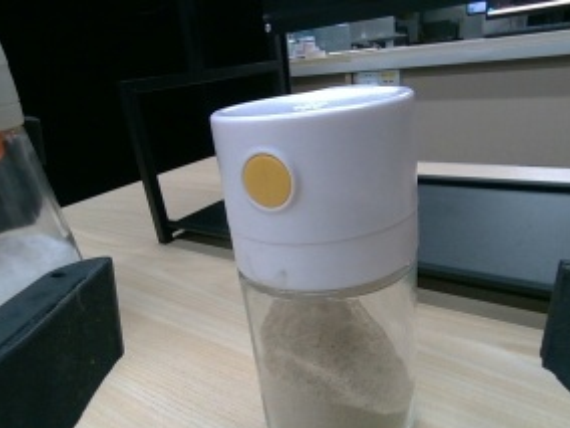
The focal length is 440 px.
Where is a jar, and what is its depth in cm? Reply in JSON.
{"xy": [320, 270], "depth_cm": 11.5}
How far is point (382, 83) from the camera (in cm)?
158.5
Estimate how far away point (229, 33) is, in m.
1.325
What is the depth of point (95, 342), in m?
0.083
